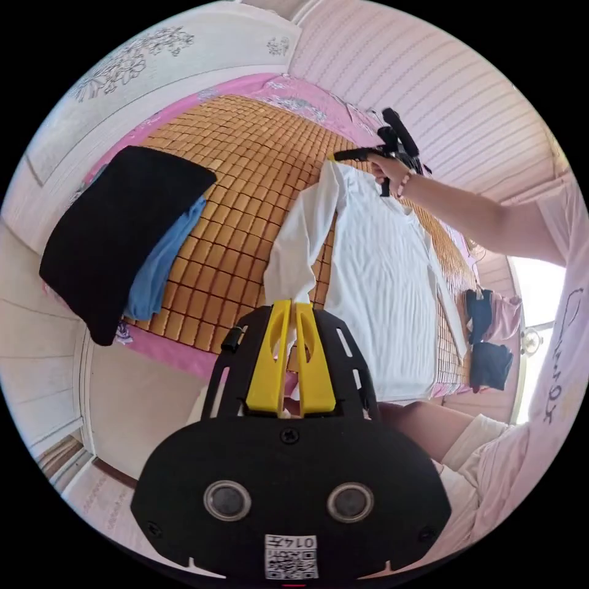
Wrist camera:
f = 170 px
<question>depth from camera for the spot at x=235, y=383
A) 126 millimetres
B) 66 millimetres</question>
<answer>B) 66 millimetres</answer>
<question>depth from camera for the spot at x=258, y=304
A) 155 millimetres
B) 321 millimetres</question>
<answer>B) 321 millimetres</answer>
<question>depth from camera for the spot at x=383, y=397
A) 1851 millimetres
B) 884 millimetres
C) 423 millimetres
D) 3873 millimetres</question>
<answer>C) 423 millimetres</answer>
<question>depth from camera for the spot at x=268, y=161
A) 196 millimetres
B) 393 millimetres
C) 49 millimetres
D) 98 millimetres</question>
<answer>B) 393 millimetres</answer>
